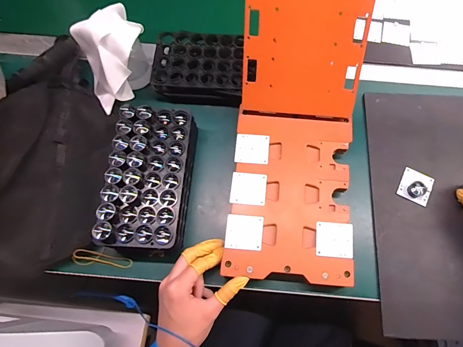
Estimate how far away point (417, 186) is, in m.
0.45
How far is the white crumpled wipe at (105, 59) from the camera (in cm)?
46.1
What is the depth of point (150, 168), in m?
0.40
